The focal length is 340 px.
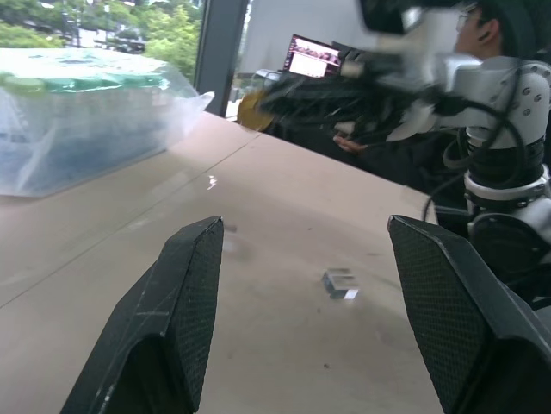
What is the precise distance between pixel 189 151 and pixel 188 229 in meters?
0.511

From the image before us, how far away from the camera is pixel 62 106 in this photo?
34.3cm

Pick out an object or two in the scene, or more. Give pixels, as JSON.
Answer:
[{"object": "person", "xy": [495, 34]}]

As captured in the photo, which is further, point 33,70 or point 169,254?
point 33,70

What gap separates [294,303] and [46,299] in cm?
20.8

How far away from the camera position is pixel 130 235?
35.7 cm

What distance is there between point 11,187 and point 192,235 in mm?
344

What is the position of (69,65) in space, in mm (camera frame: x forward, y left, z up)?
(391, 241, 165)

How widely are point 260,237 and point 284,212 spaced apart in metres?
0.076

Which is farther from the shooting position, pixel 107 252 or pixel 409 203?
pixel 409 203

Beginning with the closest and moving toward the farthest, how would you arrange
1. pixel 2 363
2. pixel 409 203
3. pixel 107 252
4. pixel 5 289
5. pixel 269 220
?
pixel 2 363
pixel 5 289
pixel 107 252
pixel 269 220
pixel 409 203

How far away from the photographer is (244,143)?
66.2 cm

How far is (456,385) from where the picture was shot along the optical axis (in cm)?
6.5

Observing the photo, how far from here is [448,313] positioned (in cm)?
6.8

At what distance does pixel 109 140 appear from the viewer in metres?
0.417

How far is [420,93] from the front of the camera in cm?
23.0

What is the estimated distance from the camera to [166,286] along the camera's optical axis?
6.5cm

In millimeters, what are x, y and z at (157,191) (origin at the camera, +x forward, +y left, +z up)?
(443, 155, 20)
